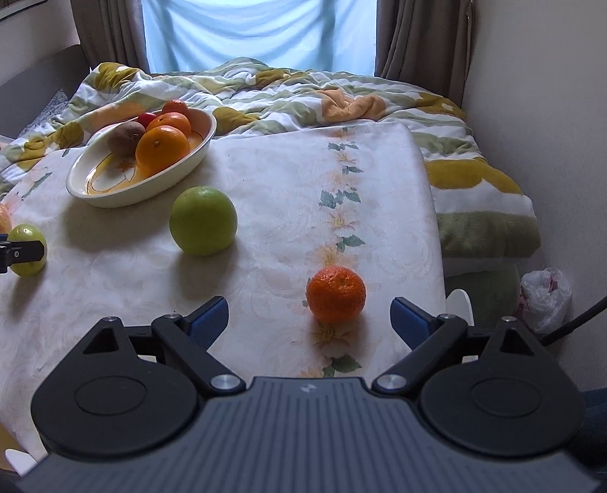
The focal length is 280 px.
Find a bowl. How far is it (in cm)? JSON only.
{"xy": [99, 178], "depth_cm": 28.0}
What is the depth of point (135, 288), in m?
0.186
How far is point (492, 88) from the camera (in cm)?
76.9
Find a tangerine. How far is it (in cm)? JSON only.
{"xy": [336, 293], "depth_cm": 15.8}
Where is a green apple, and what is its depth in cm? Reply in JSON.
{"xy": [203, 223], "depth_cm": 18.6}
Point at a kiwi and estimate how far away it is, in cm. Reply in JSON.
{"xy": [123, 139], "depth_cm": 28.3}
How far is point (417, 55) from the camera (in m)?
1.054
